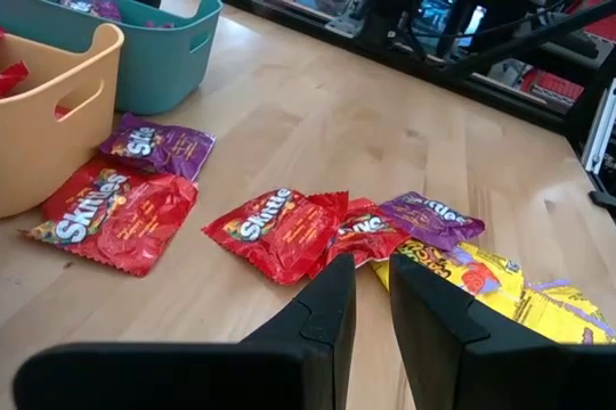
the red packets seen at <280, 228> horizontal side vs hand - Left.
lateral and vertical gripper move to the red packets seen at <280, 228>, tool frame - 49mm left / 38mm down.
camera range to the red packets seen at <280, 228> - 239mm.
